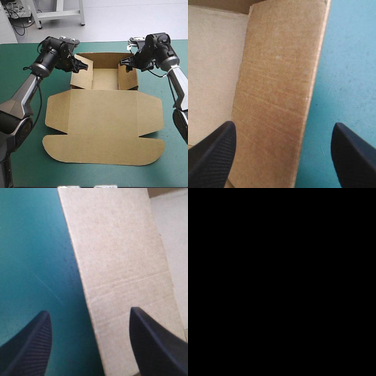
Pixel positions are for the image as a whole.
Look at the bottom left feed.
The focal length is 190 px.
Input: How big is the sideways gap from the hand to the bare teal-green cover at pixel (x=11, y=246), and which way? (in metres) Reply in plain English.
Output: The off-center distance of the bare teal-green cover at pixel (x=11, y=246) from the gripper centerline is 0.107 metres to the left.
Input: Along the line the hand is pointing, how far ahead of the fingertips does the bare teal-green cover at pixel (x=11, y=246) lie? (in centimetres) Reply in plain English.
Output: Depth-wise, along the approach, the bare teal-green cover at pixel (x=11, y=246) lies in front of the fingers by 16.8 centimetres.
